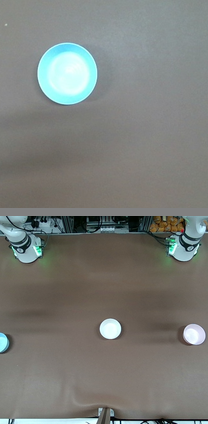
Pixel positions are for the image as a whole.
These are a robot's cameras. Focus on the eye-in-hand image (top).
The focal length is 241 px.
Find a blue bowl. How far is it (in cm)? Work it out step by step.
Pixel: (67, 74)
Opposite edges: (67, 43), (67, 104)
Size in pixels = 104 - 43 = 61 px
Physical size ≈ 12.4 cm
Distance = focal length × physical size / size in pixels = 241 × 12.4 / 61 = 49.0 cm
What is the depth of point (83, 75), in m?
0.513
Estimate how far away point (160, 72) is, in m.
0.512
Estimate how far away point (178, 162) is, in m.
0.560
